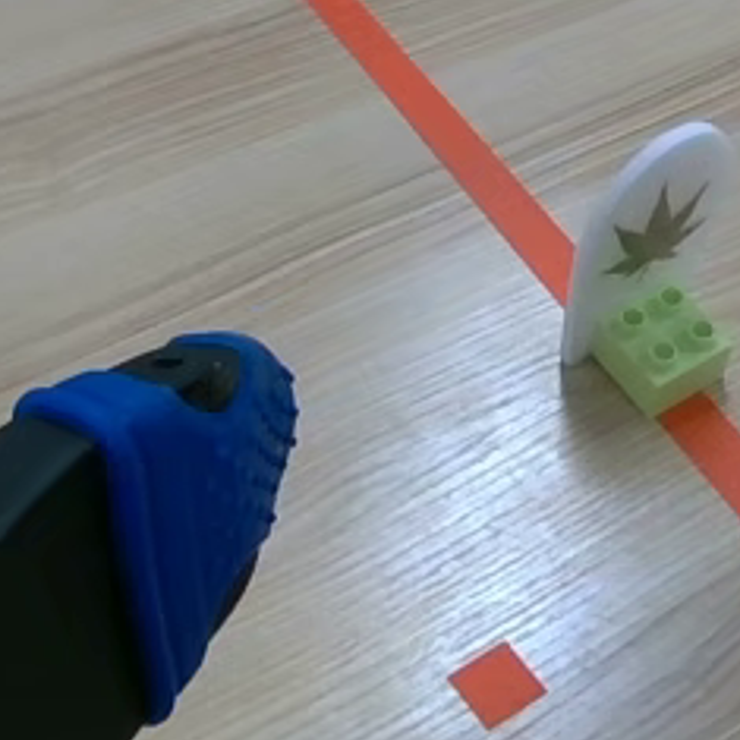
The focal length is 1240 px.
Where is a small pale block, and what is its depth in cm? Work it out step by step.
Pixel: (659, 344)
Opposite edges: (620, 309), (701, 389)
Size in the image = sqrt((701 - 620)^2 + (389 - 309)^2) = 114 px
Actual size ≈ 3.7 cm
Depth = focal length * actual size / size in the image = 1240 * 3.7 / 114 = 40.2 cm
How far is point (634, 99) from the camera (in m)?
0.507
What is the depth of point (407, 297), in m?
0.436
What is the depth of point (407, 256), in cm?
44.9
